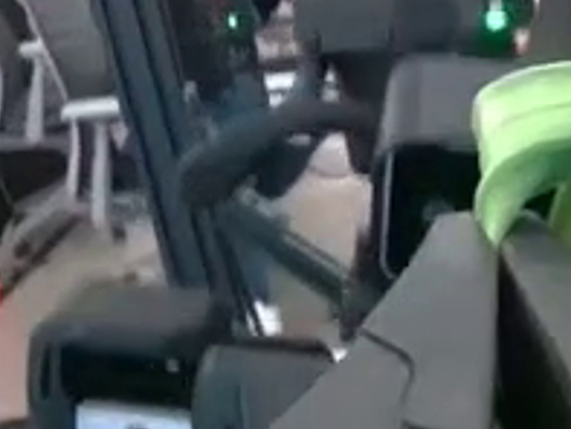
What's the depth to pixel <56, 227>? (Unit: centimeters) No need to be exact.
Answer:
Its depth is about 383 cm.
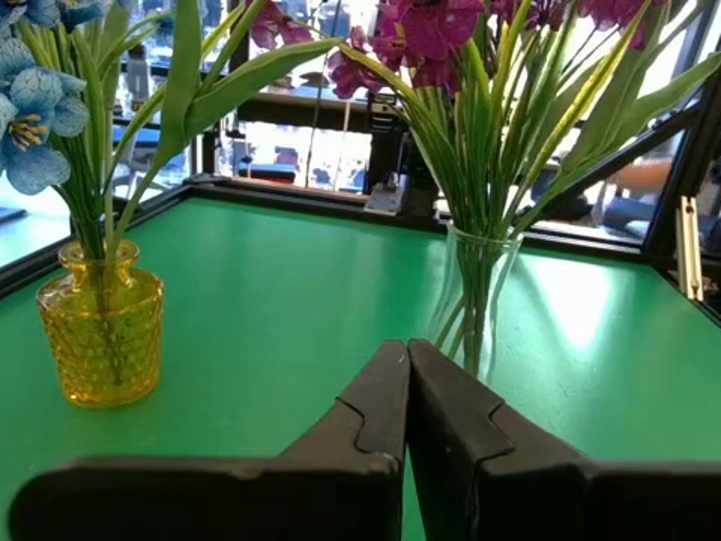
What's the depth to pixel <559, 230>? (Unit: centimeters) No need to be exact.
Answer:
Its depth is about 79 cm.
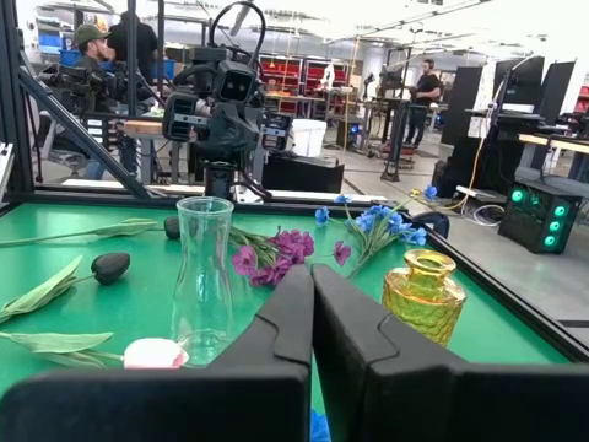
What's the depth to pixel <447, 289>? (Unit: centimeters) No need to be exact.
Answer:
Its depth is about 37 cm.
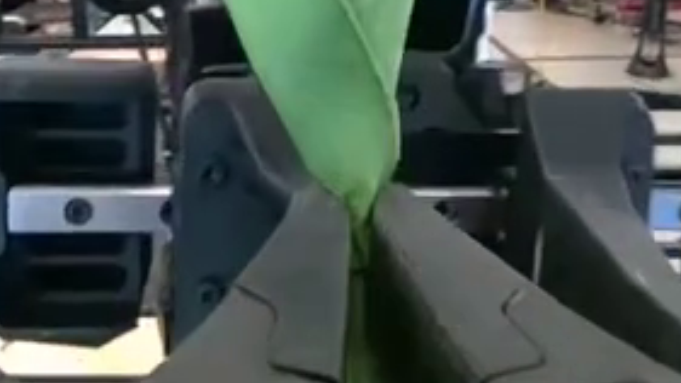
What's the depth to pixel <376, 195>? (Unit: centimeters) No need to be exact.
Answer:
Its depth is about 10 cm.
